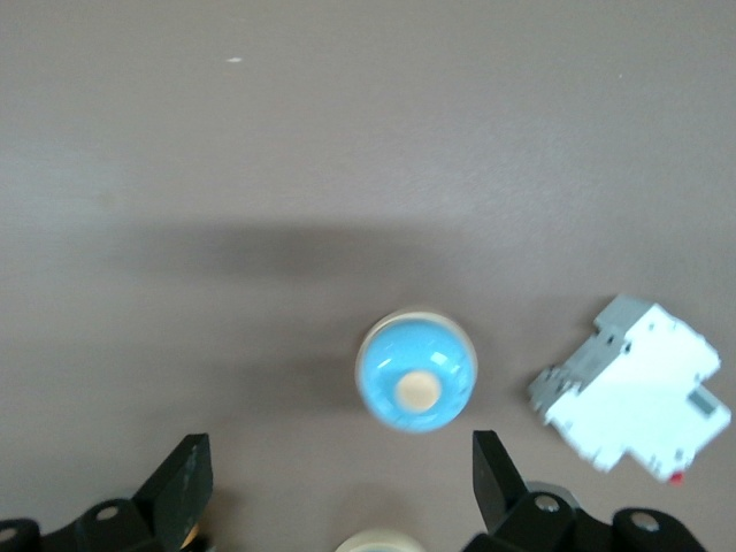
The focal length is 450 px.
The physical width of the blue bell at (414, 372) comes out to 62mm.
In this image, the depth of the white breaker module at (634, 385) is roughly 211mm.
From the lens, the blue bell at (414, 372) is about 214mm away.
